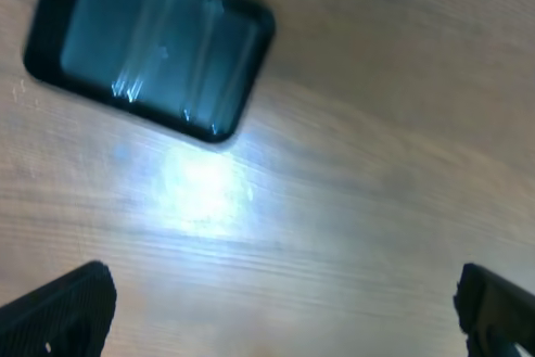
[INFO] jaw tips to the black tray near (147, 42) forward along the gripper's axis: 10.3 inches.
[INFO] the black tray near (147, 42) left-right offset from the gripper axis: Left 5.7 inches.
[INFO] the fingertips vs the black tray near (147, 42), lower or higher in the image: Lower.
